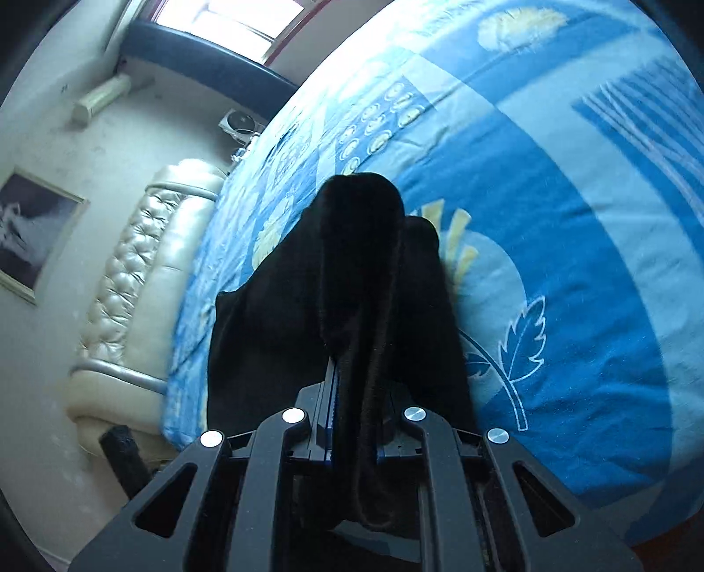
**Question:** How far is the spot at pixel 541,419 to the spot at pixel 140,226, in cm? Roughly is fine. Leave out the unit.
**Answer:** 184

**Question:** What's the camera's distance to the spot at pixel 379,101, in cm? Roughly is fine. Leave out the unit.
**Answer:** 28

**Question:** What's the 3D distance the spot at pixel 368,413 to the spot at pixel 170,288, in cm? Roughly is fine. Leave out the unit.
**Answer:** 144

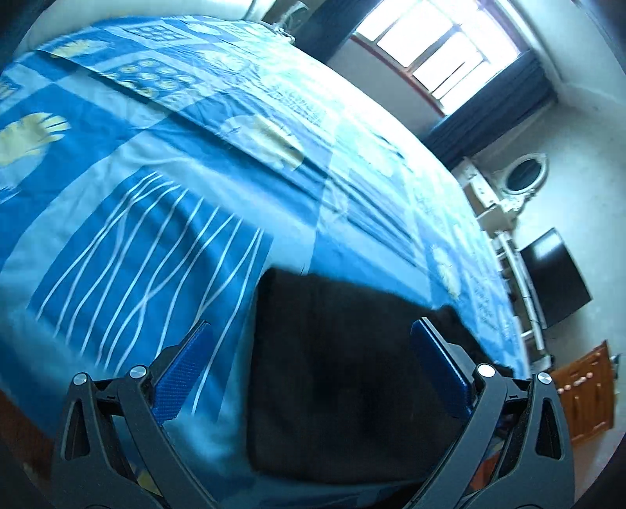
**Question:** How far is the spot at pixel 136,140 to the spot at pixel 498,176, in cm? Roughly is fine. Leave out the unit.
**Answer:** 357

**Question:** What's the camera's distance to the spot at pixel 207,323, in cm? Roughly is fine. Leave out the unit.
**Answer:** 10

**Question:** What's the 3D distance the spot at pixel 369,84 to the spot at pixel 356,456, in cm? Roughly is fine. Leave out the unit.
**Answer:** 317

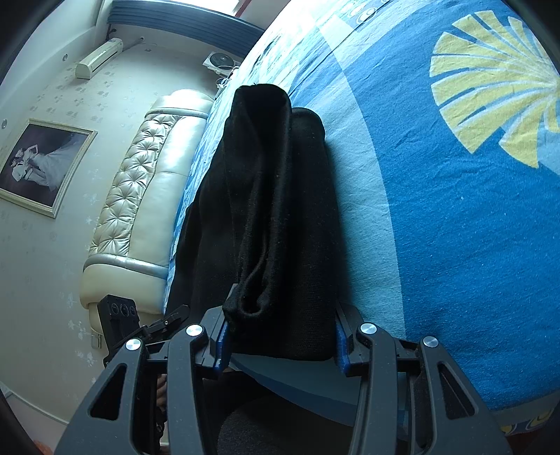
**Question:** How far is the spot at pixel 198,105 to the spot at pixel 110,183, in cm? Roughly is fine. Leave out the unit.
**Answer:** 95

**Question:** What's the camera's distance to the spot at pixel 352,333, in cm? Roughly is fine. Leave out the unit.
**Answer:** 8

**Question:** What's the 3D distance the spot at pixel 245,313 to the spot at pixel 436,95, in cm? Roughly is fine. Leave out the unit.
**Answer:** 15

